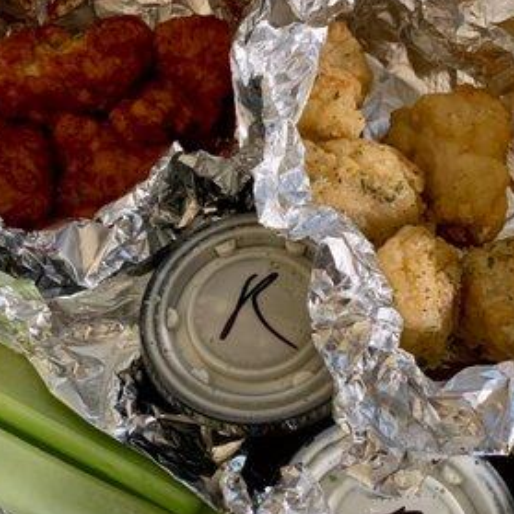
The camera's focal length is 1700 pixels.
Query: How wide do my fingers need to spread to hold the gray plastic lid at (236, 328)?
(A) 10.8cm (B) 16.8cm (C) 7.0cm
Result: (C) 7.0cm
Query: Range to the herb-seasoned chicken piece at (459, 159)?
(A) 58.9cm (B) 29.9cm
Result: (A) 58.9cm
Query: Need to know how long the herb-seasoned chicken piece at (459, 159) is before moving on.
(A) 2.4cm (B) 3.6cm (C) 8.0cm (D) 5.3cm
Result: (D) 5.3cm
